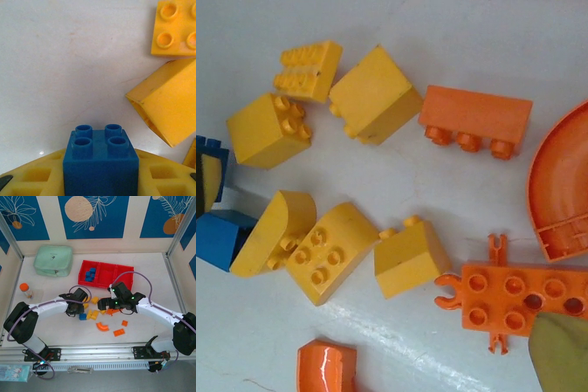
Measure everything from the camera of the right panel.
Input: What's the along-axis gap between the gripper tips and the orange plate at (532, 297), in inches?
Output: 2.2 in
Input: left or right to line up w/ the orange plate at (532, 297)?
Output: right
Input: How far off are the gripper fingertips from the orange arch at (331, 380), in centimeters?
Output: 13.2 cm
